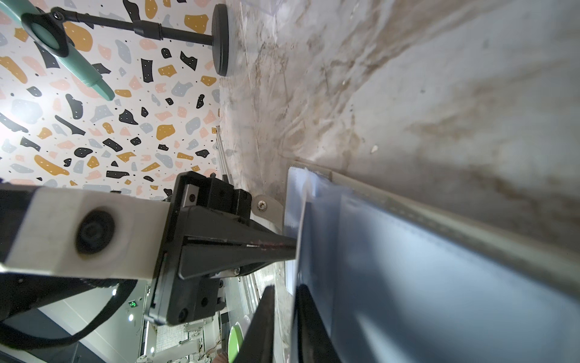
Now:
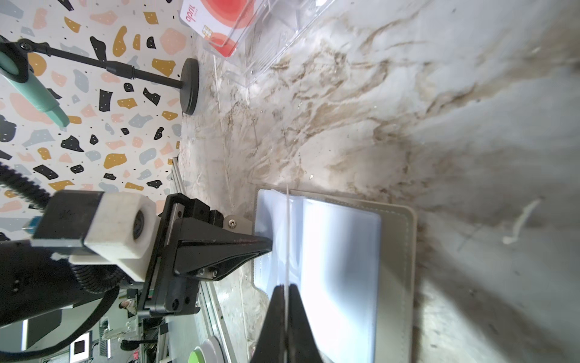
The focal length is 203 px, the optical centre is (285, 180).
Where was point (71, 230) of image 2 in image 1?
moved
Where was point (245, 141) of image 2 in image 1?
[274, 97]
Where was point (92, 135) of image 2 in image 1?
[142, 108]
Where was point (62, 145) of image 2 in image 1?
[120, 119]
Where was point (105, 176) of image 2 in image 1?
[159, 147]
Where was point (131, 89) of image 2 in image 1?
[169, 54]
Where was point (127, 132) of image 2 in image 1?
[171, 102]
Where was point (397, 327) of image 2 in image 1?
out of view
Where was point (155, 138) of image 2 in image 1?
[197, 106]
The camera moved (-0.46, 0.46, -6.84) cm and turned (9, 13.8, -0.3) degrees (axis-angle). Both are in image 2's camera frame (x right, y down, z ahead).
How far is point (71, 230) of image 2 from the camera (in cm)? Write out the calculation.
Match in image 1: it moved, so can't triangulate
Estimated depth ≈ 9.9 cm
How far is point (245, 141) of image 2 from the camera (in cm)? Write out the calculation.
Match in image 1: (274, 97)
Lens distortion: small
Without the rotation = (274, 97) rotated by (-9, -13.8, 0.3) degrees = (225, 130)
Parallax in x = 225 − 245 = -20 px
Pixels from centre = 225 − 285 = -60 px
Depth = (focal length × move right − pixels from centre × move ahead) ÷ parallax = (203 × (-0.46) − (-60) × (-6.84)) ÷ (-20) = (-93.38 − 410.4) ÷ (-20) = -503.78 ÷ (-20) = 25.2 cm
